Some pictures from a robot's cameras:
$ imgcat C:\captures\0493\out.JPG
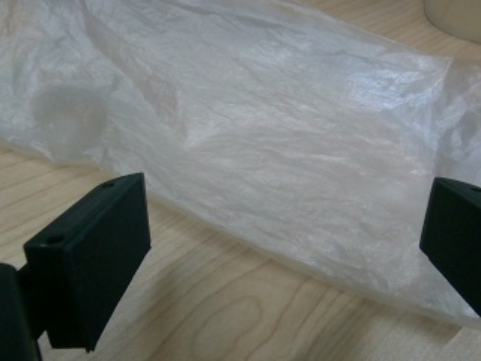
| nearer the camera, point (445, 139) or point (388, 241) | point (388, 241) |
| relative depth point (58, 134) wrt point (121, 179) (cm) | 5 |
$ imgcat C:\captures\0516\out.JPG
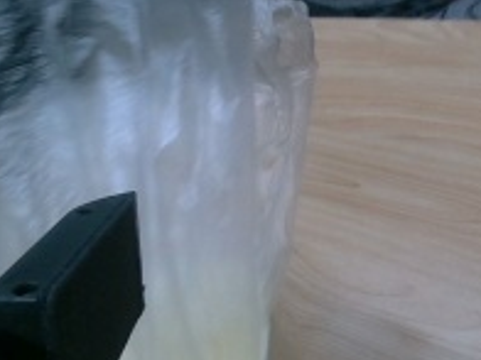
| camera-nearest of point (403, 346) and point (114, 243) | point (114, 243) |
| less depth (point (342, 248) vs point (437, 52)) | point (342, 248) |
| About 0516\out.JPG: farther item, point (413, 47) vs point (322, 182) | point (413, 47) |
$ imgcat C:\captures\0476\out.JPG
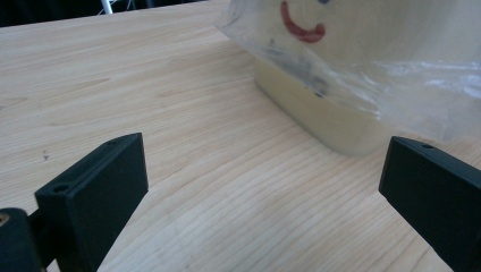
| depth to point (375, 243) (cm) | 14 |
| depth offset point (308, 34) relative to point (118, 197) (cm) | 9 |
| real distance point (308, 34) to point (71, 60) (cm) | 27 |
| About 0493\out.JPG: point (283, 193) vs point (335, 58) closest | point (283, 193) |
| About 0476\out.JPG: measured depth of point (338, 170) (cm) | 18 |
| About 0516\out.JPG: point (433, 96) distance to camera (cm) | 39 |
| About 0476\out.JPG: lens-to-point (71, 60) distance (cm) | 28 |
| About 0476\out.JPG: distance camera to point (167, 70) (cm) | 27 |
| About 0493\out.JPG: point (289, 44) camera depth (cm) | 19 |
